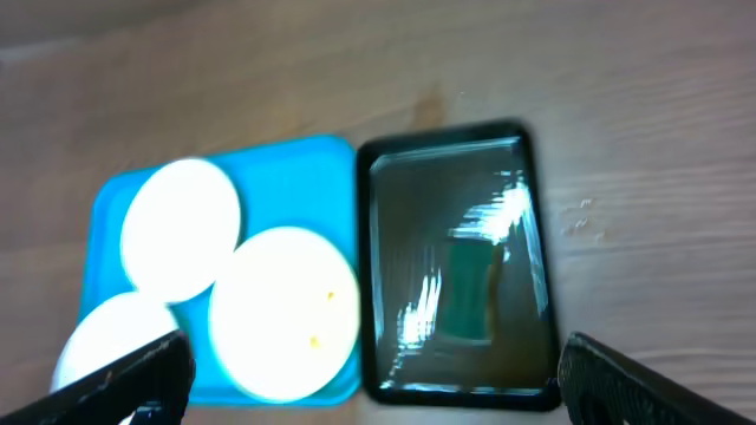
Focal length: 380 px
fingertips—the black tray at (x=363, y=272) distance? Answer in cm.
33 cm
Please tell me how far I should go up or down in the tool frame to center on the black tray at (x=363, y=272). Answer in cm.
17 cm down
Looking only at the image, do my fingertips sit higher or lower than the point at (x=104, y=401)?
higher
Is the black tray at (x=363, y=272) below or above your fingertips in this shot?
above
